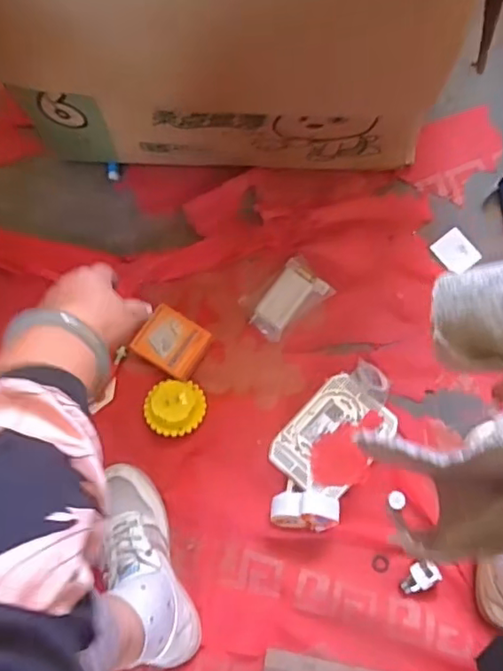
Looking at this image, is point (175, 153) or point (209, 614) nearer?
point (209, 614)

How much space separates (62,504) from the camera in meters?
0.304

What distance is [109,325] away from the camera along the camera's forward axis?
1.434 ft

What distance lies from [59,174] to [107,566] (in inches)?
20.69

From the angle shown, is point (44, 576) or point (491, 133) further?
point (491, 133)

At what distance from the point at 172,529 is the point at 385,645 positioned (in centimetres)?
29.1

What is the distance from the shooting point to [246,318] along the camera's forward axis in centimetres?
76.5

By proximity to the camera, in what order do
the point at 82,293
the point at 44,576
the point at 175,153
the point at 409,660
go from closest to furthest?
1. the point at 44,576
2. the point at 82,293
3. the point at 409,660
4. the point at 175,153

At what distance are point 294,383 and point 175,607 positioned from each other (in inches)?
12.00

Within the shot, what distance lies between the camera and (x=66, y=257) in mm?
781

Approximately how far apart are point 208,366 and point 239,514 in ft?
0.634

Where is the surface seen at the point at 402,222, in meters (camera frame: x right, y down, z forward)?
(0.199, -0.148, 0.768)

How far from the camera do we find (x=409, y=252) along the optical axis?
76.6cm

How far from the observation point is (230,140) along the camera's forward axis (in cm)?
72.5

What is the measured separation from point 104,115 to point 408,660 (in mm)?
726

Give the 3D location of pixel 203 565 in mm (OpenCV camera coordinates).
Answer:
(-59, 284, 692)

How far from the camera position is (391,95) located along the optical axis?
0.671 meters

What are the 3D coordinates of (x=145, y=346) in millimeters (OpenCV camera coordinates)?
(-135, 14, 740)

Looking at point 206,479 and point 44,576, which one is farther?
point 206,479

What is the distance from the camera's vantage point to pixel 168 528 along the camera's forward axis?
2.289 ft

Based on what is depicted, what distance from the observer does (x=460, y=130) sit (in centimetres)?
82.9

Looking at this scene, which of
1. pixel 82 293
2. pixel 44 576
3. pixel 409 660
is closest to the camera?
pixel 44 576

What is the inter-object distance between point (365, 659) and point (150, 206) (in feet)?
2.147
